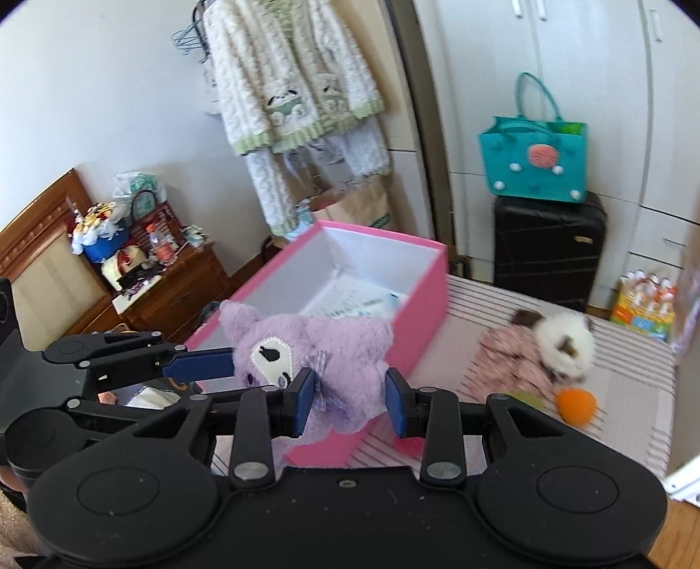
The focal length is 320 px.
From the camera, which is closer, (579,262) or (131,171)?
(579,262)

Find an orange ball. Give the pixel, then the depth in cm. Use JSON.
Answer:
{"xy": [575, 405], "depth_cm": 26.3}

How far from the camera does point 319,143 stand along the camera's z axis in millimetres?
1367

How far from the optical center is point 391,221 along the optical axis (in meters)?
1.356

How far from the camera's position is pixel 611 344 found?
31.9 centimetres

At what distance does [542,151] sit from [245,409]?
2.892ft

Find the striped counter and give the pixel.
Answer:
[630, 372]

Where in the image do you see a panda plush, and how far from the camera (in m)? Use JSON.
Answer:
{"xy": [565, 346], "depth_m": 0.278}

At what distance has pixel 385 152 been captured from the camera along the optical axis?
49.59 inches

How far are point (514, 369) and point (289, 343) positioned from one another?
0.268 meters

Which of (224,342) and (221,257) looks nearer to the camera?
(224,342)

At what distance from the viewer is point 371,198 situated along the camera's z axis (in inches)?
49.82

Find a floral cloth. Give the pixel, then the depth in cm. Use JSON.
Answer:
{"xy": [512, 363], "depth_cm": 32.2}

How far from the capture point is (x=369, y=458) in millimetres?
321

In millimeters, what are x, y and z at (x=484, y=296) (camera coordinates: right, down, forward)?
(197, -10, 438)

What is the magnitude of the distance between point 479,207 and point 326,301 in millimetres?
867

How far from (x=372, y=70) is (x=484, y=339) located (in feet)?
3.777

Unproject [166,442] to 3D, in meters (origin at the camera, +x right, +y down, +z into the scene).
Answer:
(-0.039, 0.030, 0.058)

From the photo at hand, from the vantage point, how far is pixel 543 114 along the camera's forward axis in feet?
2.367

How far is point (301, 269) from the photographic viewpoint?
479 millimetres

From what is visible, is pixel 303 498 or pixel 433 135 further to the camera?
pixel 433 135
